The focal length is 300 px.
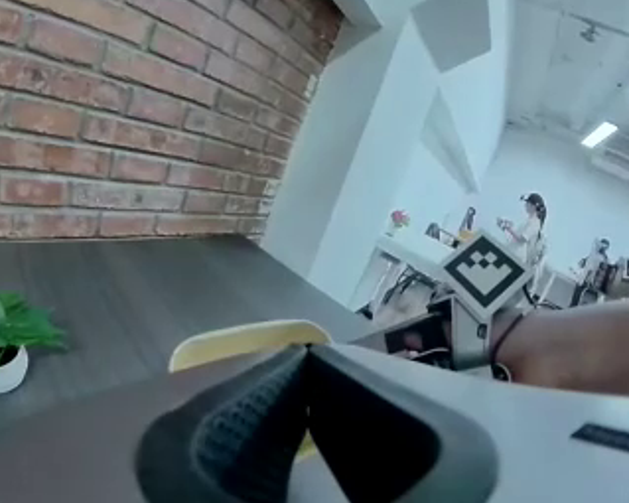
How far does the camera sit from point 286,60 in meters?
0.618

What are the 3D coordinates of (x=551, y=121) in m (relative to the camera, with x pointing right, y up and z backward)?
(3.937, 1.969, -3.873)

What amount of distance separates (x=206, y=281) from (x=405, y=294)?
2.876 meters

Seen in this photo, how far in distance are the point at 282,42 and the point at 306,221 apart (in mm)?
461

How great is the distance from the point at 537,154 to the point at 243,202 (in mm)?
5343

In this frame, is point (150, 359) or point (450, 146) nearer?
point (150, 359)

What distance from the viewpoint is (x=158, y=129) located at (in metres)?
0.474

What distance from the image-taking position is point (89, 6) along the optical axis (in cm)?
27.1

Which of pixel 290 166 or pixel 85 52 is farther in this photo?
pixel 290 166

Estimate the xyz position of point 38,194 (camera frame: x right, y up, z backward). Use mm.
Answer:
(-438, 73, -360)

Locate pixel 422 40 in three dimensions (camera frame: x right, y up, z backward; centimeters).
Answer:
(32.5, 59.7, -70.1)

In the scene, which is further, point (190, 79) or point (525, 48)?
point (525, 48)

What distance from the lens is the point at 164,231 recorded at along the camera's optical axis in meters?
0.602

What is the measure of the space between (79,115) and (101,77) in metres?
0.069

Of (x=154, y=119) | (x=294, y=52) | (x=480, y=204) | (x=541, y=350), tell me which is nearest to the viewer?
(x=541, y=350)

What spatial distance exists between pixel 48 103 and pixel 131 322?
1.126 feet

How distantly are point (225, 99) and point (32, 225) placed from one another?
0.437 metres

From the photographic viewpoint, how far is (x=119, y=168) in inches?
17.83

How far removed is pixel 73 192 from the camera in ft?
1.339

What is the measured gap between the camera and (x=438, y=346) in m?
0.246

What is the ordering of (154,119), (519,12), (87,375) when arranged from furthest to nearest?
(519,12), (154,119), (87,375)

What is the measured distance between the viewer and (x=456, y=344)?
224 mm

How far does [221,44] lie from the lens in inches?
18.64
